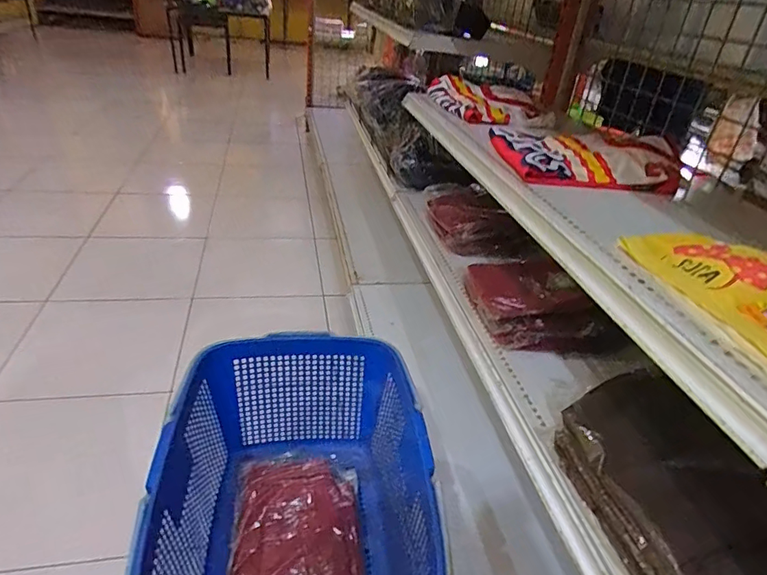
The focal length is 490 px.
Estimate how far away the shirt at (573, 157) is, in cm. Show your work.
Opposite edges: (494, 149), (681, 164)
Actual span: about 27.3 cm
Span in pixels = sqrt((681 - 494)^2 + (164 - 149)^2) = 188 px
Depth = focal length * actual span / span in pixels = 490 * 27.3 / 188 = 71.2 cm
